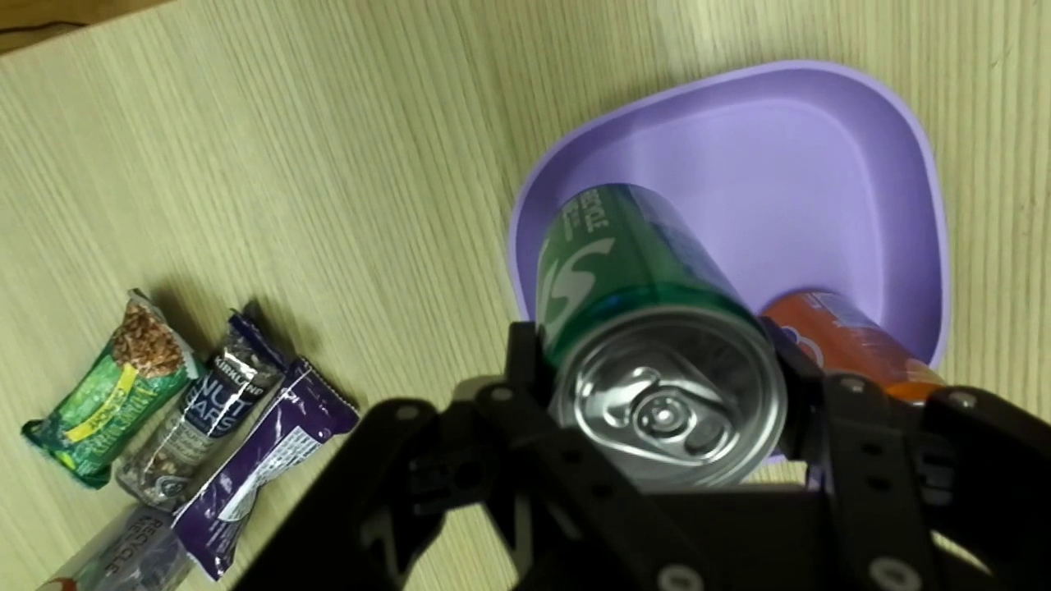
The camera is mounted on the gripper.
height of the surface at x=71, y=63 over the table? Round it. Its height is 0 centimeters.
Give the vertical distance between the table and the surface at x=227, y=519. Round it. Its height is 3 centimeters.
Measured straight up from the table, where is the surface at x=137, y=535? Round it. Its height is 3 centimeters.
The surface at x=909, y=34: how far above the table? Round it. Its height is 0 centimeters.
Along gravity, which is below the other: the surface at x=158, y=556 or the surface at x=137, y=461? It's the surface at x=137, y=461.
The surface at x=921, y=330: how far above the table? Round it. It's 2 centimeters up.
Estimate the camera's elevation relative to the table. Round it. It's 29 centimeters up.
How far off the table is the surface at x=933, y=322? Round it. Its height is 2 centimeters.
